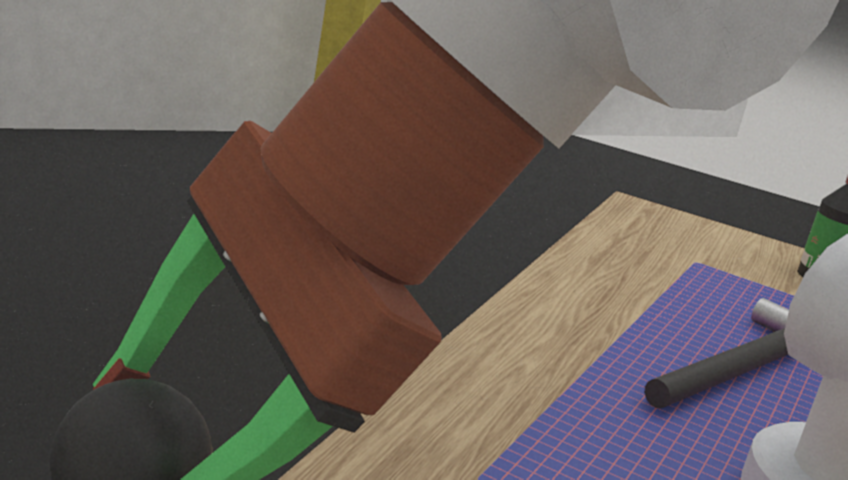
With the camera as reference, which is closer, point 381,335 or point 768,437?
point 381,335

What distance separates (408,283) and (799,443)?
488 mm

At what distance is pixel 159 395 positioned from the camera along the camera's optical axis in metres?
0.35

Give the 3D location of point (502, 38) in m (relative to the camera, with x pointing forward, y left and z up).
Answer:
(0.291, -0.023, 0.059)

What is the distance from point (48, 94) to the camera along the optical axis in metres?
3.91

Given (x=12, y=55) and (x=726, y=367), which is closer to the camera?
(x=726, y=367)

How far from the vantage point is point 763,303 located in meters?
1.02

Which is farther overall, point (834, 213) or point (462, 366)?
point (834, 213)

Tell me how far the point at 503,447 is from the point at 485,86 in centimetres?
46.6

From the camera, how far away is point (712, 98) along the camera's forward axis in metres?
0.30

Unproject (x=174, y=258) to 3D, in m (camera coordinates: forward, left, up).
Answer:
(0.379, 0.095, -0.007)

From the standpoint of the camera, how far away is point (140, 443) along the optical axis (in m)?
0.34

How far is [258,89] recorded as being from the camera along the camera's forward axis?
14.419ft

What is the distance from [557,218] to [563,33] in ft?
12.66

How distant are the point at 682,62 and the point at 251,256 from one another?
15.4 centimetres

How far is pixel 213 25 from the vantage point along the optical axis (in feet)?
13.67

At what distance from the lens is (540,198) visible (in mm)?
4329
